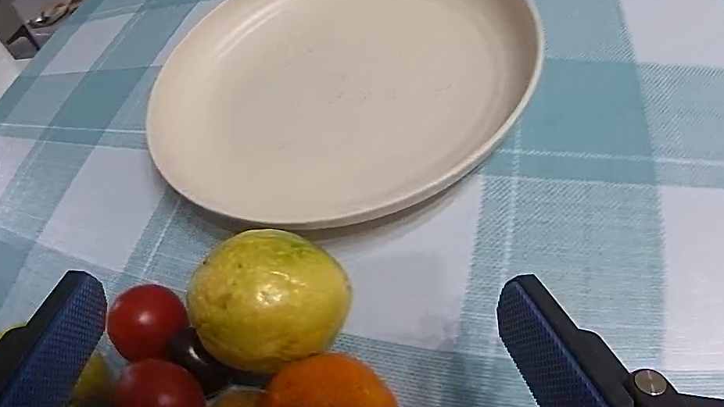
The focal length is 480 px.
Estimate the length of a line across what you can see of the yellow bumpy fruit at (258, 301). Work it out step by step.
Real size: about 5.4 cm
Opposite edges: (194, 329), (342, 266)
Size in pixels = sqrt((342 - 194)^2 + (329 - 266)^2) = 161 px
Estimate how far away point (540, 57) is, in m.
0.189
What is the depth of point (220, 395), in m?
0.153
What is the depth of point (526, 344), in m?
0.091
